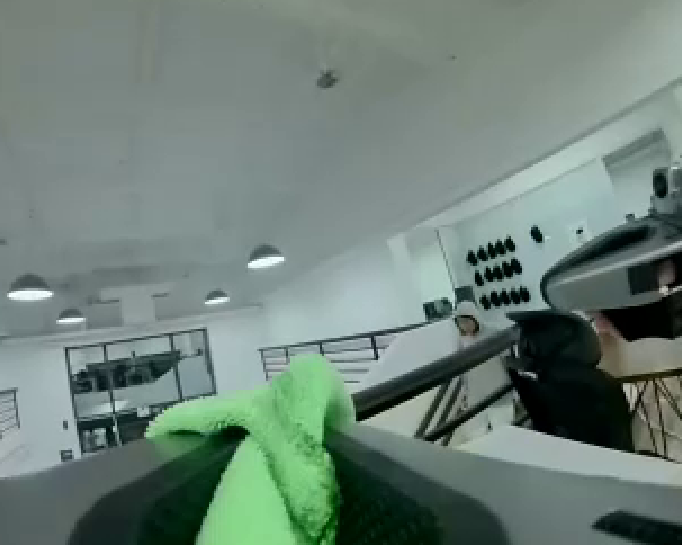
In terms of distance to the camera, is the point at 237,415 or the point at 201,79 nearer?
the point at 237,415

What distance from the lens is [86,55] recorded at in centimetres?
179.3

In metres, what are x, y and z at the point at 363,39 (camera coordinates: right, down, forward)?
(0.261, -1.997, 2.578)

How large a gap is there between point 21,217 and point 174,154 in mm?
2048

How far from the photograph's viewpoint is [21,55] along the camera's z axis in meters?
1.496

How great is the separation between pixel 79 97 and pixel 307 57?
1987 millimetres

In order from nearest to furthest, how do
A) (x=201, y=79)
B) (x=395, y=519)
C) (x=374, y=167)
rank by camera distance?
(x=395, y=519)
(x=201, y=79)
(x=374, y=167)

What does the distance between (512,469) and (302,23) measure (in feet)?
9.838

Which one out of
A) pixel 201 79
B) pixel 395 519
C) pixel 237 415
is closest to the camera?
pixel 395 519

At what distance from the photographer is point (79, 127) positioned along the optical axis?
2.300 m

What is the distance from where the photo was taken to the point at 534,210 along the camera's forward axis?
446.7 cm

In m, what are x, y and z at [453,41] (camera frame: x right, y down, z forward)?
(1.161, -2.174, 2.854)

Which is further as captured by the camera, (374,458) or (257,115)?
(257,115)

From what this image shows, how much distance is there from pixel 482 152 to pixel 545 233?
6.585 ft

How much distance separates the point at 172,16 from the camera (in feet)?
6.077

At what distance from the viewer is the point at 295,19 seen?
87.39 inches

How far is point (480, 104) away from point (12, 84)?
4.156m

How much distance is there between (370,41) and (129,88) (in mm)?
2124

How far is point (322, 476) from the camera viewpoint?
0.087 metres

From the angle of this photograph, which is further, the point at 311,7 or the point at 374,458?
the point at 311,7

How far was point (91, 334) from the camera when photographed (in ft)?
16.965

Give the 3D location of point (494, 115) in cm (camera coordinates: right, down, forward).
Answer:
(149.4, -144.5, 298.5)

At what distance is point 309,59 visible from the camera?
2592 mm
